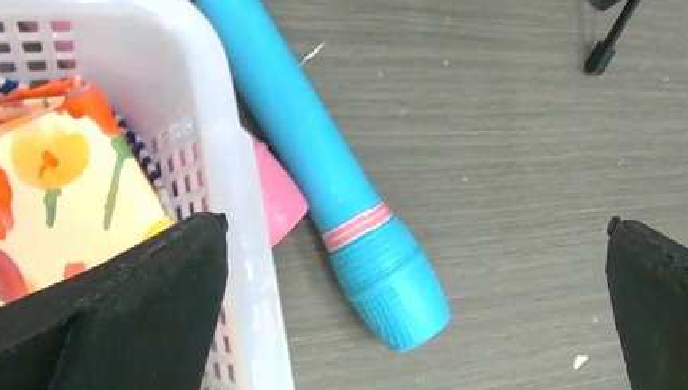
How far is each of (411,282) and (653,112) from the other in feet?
0.77

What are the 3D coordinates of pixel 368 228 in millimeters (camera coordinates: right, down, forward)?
(13, 16, 334)

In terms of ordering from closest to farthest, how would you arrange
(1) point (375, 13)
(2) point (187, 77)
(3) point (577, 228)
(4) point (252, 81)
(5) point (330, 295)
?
(2) point (187, 77), (4) point (252, 81), (5) point (330, 295), (1) point (375, 13), (3) point (577, 228)

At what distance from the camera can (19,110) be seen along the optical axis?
0.27 metres

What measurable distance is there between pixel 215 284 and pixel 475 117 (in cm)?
28.4

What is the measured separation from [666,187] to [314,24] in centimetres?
25.8

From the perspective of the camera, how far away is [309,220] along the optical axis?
1.201 feet

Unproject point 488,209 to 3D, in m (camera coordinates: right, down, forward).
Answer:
(0.085, 0.008, 0.400)

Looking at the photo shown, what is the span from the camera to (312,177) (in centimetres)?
33.6

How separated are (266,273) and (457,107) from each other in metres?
0.19

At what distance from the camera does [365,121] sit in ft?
1.25

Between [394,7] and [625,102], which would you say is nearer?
[394,7]

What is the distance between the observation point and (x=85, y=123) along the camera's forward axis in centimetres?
25.5

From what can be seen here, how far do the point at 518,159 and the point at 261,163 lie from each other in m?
0.17

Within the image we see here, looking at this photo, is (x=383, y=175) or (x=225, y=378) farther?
(x=383, y=175)

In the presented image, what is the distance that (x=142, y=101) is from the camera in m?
0.29

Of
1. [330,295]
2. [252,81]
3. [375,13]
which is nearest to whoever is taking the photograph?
[252,81]

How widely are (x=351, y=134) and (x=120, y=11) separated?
0.16m

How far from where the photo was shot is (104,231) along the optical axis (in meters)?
0.26

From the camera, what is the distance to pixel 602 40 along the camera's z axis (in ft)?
1.38

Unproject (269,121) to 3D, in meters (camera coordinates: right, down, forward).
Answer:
(-0.035, -0.036, 0.339)

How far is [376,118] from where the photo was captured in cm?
38.4

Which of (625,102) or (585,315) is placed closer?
(585,315)
